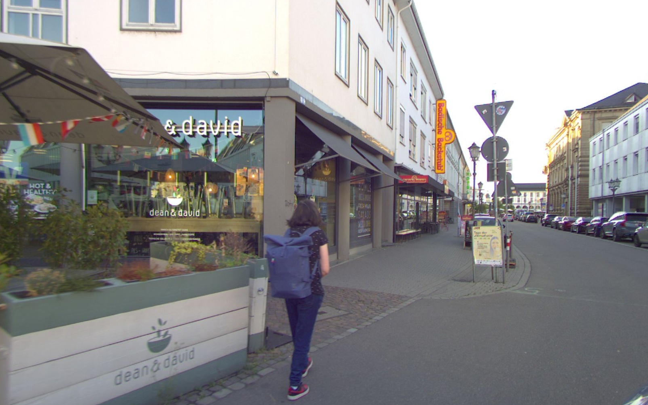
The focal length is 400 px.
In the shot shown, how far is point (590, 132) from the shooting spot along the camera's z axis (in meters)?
63.4

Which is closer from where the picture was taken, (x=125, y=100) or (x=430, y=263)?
(x=125, y=100)

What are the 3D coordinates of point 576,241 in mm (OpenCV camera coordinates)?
(13087, 1982, 21483)

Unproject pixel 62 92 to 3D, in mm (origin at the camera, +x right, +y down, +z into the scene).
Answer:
(-3643, -1471, 5454)

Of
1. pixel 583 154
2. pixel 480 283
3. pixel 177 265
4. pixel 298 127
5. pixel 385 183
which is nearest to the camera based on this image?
pixel 177 265

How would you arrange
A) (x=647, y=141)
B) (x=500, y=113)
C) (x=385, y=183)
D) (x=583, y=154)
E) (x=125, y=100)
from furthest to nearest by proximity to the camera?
(x=583, y=154), (x=647, y=141), (x=385, y=183), (x=500, y=113), (x=125, y=100)

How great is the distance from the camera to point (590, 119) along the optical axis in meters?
63.5

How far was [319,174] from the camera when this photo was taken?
1511cm

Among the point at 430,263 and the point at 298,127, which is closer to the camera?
the point at 298,127

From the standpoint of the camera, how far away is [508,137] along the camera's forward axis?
30.5ft

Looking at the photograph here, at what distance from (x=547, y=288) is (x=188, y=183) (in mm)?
12435

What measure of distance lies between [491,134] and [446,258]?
525cm

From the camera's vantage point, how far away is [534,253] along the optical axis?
1570cm

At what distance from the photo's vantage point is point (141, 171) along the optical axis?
13.7m

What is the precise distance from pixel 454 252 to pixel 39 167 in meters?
14.1

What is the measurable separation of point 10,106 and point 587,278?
11.7 meters

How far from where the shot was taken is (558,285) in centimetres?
855

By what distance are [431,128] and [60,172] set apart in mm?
27288

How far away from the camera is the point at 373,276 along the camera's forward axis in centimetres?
941

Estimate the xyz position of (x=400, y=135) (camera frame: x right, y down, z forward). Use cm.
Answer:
(378, -321, 2027)

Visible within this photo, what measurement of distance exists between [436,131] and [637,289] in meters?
27.3

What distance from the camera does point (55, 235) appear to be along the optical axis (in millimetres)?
5286

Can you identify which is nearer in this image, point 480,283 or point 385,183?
point 480,283
